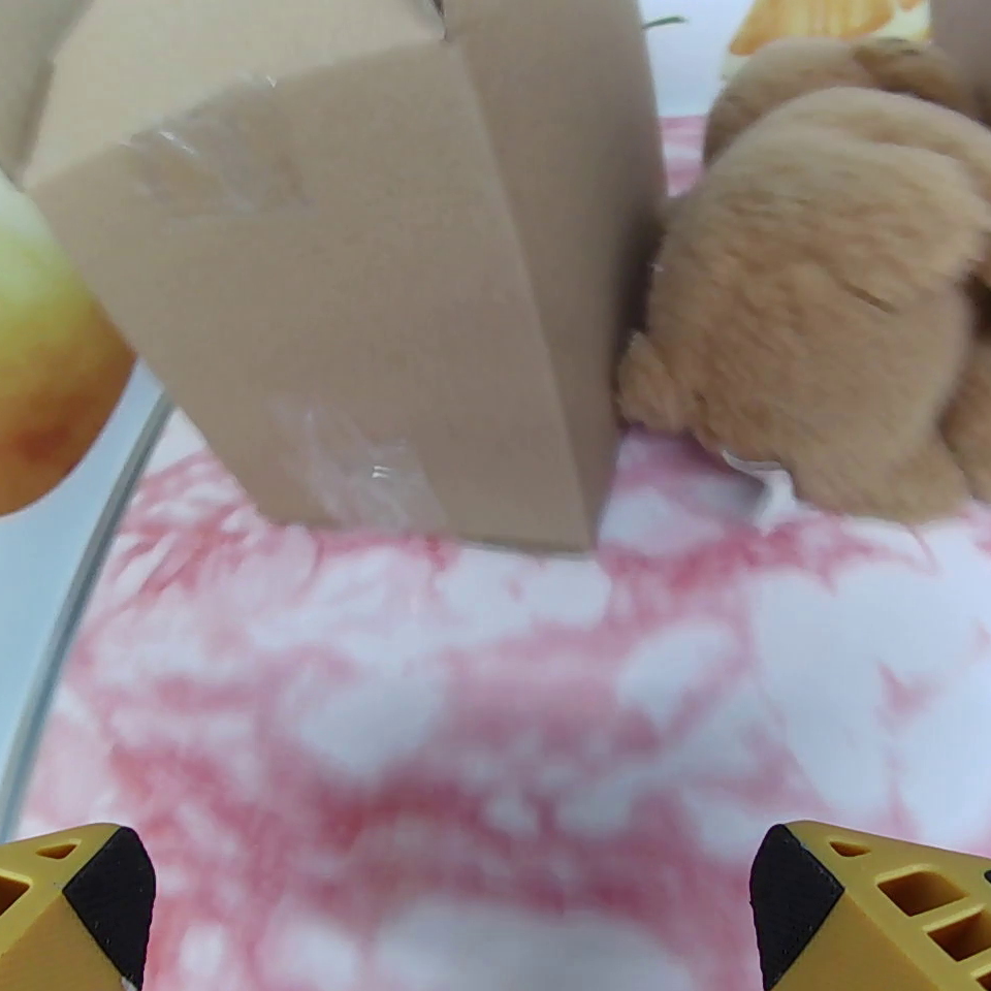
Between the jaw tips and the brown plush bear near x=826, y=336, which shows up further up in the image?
The brown plush bear near x=826, y=336 is further up in the image.

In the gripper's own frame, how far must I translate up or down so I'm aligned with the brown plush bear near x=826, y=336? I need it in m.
It's 0.057 m up in the gripper's frame.

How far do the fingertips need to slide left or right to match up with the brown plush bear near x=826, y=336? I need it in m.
From here, 0.105 m to the right.

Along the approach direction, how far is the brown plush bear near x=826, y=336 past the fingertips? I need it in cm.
Around 9.3 cm to go.

